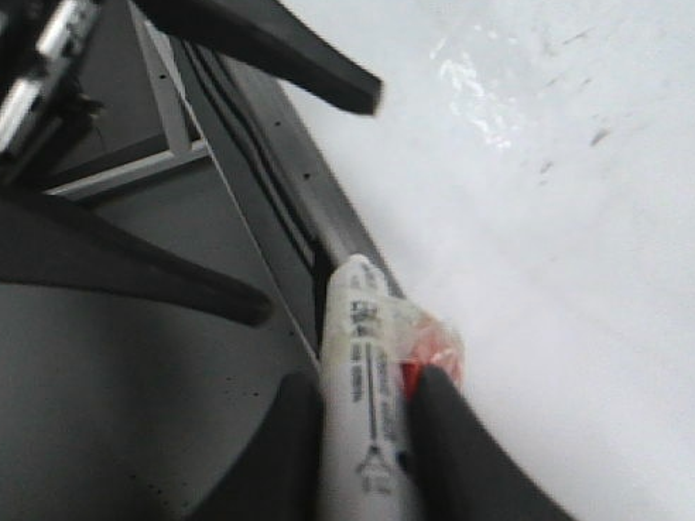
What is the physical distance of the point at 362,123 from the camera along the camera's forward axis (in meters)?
0.29

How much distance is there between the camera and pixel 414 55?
10.84 inches

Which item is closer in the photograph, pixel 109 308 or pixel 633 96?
pixel 633 96

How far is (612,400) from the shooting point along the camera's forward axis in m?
0.22

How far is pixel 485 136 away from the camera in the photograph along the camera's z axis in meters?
0.25

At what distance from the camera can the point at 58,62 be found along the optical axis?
0.520ft

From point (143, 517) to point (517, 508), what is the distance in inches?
45.51

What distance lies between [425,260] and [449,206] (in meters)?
0.02

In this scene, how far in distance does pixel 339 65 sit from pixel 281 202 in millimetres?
169

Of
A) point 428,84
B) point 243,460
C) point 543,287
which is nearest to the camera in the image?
point 243,460

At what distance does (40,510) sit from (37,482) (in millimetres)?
46

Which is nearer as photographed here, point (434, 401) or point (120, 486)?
point (434, 401)

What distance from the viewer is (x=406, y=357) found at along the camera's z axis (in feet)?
0.41

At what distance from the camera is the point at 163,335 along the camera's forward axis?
1.21 meters

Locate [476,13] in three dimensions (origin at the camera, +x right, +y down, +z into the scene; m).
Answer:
(0.049, -0.094, 0.260)

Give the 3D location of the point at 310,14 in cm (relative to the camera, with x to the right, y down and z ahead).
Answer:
(-1.7, -11.2, 31.3)

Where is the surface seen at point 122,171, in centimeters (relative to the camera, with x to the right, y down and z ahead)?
(-41.4, -16.4, 128.3)

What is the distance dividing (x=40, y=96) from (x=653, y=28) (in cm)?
18.4

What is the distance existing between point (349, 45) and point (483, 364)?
147 mm

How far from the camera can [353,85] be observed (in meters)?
0.15

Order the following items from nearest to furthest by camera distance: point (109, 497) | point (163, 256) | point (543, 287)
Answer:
point (163, 256) < point (543, 287) < point (109, 497)

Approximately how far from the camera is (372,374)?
11.2cm

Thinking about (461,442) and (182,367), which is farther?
(182,367)
